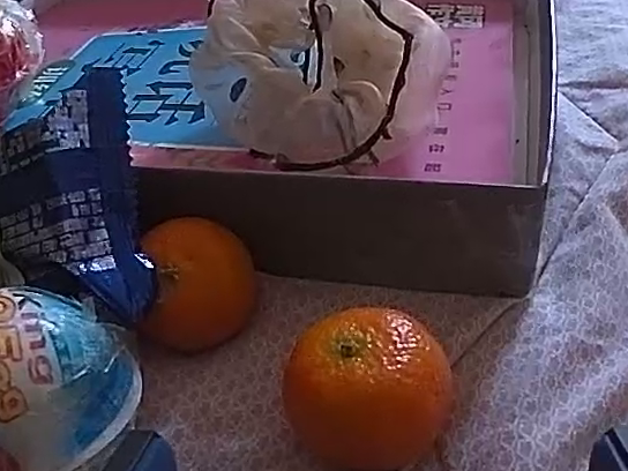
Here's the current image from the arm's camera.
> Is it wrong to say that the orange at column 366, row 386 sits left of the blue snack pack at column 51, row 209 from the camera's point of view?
yes
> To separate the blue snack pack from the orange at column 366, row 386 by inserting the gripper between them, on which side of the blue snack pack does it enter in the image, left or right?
right
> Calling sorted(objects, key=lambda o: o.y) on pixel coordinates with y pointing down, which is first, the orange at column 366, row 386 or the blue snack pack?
the blue snack pack
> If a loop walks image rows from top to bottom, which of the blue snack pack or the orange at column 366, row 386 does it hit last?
the orange
